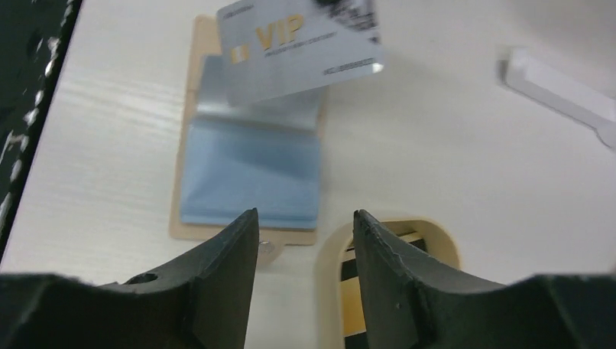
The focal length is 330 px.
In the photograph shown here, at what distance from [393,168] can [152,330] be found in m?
0.254

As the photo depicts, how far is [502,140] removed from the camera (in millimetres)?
334

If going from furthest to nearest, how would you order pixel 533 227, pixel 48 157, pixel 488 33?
pixel 488 33 > pixel 533 227 > pixel 48 157

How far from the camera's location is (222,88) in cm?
23.7

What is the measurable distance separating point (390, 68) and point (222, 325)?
0.271 metres

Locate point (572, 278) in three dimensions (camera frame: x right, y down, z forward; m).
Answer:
(0.027, 0.011, 0.034)

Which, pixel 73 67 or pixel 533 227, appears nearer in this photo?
pixel 73 67

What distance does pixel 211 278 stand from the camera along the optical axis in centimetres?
7.7

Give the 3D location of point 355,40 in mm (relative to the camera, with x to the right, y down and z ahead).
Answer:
(22, -60, 150)

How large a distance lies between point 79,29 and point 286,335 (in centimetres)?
25.1

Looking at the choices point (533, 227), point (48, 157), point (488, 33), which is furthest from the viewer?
point (488, 33)

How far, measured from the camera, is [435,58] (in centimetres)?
32.0

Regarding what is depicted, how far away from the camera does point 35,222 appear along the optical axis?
0.637ft

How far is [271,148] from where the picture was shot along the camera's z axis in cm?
24.1

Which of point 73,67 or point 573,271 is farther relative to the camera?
point 573,271

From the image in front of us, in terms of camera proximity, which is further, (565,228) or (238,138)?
(565,228)

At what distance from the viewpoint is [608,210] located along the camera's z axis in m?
0.374

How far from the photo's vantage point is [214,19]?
0.250m

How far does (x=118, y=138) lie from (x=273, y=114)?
0.106 meters

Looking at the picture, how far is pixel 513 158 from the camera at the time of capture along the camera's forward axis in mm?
336

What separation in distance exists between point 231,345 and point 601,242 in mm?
438

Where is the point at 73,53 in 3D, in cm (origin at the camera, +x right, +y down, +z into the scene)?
(-15.3, -7.9, 21.5)

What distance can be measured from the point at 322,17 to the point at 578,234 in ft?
1.227
